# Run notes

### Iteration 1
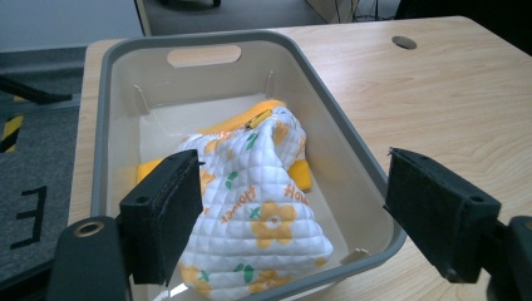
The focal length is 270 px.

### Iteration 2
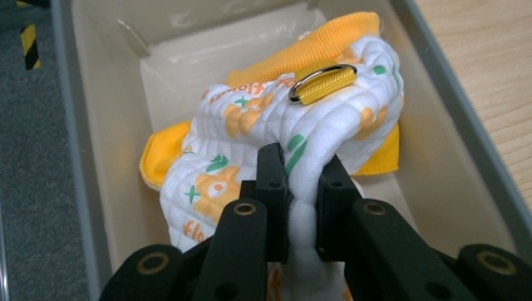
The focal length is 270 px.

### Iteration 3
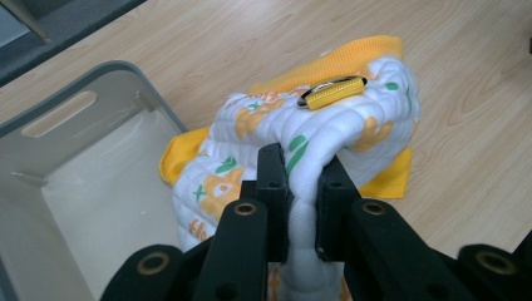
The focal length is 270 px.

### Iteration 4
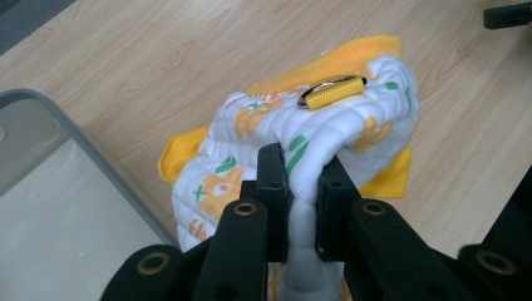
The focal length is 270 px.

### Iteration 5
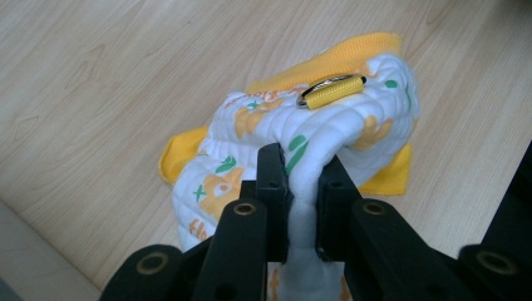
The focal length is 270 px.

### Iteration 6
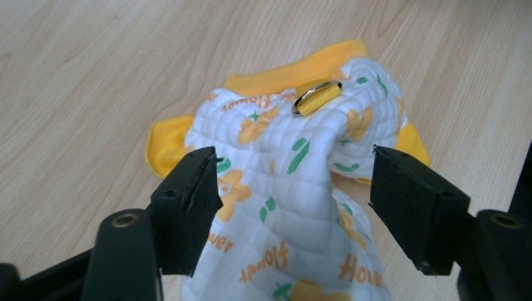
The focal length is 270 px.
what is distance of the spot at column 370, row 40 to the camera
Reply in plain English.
The spot at column 370, row 40 lies at roughly 22.2 cm from the camera.

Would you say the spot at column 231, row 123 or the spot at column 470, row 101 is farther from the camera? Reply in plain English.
Comparing the spot at column 231, row 123 with the spot at column 470, row 101, the object at greater depth is the spot at column 470, row 101.

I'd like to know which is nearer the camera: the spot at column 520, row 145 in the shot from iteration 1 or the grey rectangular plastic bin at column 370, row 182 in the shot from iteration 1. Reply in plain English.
Of the spot at column 520, row 145 in the shot from iteration 1 and the grey rectangular plastic bin at column 370, row 182 in the shot from iteration 1, the camera is closer to the grey rectangular plastic bin at column 370, row 182 in the shot from iteration 1.

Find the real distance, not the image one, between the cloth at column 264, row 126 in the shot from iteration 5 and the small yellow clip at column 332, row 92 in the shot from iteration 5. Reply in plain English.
The Euclidean distance from the cloth at column 264, row 126 in the shot from iteration 5 to the small yellow clip at column 332, row 92 in the shot from iteration 5 measures 3.4 cm.

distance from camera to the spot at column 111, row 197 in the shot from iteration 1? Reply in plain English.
The distance from the camera to the spot at column 111, row 197 in the shot from iteration 1 is 18.5 cm.

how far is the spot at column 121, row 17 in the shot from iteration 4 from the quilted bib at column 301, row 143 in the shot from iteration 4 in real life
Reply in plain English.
Straight-line distance, the quilted bib at column 301, row 143 in the shot from iteration 4 to the spot at column 121, row 17 in the shot from iteration 4: 40.6 cm.

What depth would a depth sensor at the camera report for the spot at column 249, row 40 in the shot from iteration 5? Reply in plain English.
In camera coordinates, the spot at column 249, row 40 in the shot from iteration 5 has a depth of 28.2 cm.

